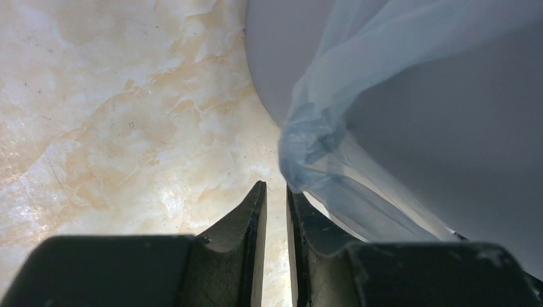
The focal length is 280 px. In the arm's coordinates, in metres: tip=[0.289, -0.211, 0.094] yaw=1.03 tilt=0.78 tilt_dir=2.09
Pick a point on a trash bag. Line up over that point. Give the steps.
Trash bag: at (385, 36)
Where the gripper would land: (232, 158)
Error right in the picture: about 0.029 m
Error up in the picture: about 0.074 m
Picture right, in the arm's axes = (cos(yaw), sin(yaw)) = (cos(1.03), sin(1.03)) = (0.515, 0.857)
Picture up, in the arm's axes = (-sin(yaw), cos(yaw)) = (-0.857, 0.515)
Move = error right * picture right + error up * picture up = 0.029 * (0.515, 0.857) + 0.074 * (-0.857, 0.515) = (-0.048, 0.063) m
New position = tip + move = (0.289, -0.211) + (-0.048, 0.063) = (0.241, -0.148) m
Length of the move = sqrt((-0.048)^2 + 0.063^2) = 0.079 m
Lined up already (within 0.02 m)? 0.079 >= 0.02, so no
